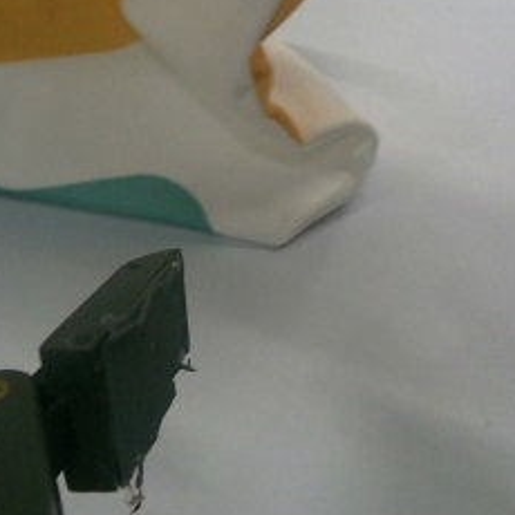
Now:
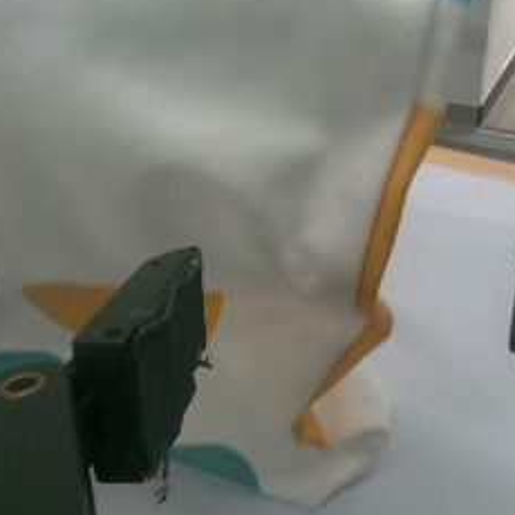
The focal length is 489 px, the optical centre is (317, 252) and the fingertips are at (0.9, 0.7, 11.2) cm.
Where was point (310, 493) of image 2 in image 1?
[276, 224]
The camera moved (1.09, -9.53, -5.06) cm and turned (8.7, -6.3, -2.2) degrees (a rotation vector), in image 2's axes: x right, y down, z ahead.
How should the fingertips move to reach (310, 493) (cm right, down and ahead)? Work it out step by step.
Same point in image 1: (276, 224)
Lens distortion: small
Without the rotation = (276, 224) rotated by (-8.7, 6.3, 2.2) degrees = (330, 298)
Parallax in y = 298 - 493 = -195 px
Pixels from centre = 298 - 252 = 46 px
Depth = (focal length * move down - pixels from centre * move ahead) / parallax = (489 * (-9.53) - 46 * (-5.06)) / (-195) = (-4660.17 - (-232.76)) / (-195) = -4427.41 / (-195) = 22.7 cm
Right of the camera = (x - centre x) * depth / focal length = (310 - 317) * 22.7 / 489 = -0.3 cm
Down from the camera = (y - centre y) * depth / focal length = (493 - 252) * 22.7 / 489 = 11.2 cm
Offset = (right, down, depth) - fingertips = (-0.3, 11.2, 22.7) - (0.9, 0.7, 11.2) = (-1.2, 10.5, 11.5) cm
Between the fingers? no
